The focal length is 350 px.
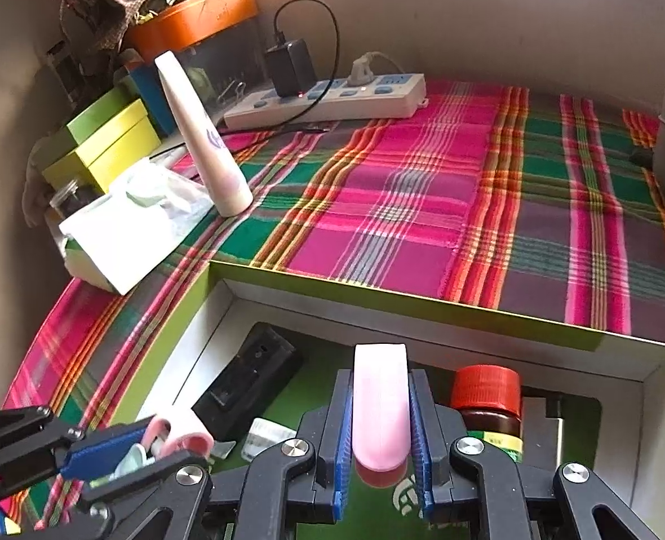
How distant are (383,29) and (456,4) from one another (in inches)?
4.57

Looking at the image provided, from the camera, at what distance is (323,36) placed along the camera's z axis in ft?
1.521

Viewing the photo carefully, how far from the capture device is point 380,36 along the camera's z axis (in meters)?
0.416

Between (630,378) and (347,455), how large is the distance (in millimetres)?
132

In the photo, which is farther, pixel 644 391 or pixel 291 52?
pixel 291 52

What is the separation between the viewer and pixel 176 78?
19.4cm

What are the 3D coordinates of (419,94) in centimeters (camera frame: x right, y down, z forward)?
(8.8, -19.2, 33.3)

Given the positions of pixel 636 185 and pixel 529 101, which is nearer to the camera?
pixel 636 185

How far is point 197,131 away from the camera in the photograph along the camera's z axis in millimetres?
224

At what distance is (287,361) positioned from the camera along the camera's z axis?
0.529 feet

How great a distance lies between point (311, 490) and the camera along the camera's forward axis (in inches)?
2.65

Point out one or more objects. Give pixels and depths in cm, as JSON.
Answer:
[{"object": "red cap", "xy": [486, 400], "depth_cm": 10.6}]

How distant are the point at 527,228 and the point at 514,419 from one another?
0.132m

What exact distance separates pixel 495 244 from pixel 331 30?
454mm

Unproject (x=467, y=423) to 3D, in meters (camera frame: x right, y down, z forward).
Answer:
(0.046, 0.053, 0.104)

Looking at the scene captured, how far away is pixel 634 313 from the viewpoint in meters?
0.131

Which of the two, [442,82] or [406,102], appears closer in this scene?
[406,102]

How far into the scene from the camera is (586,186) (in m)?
0.198
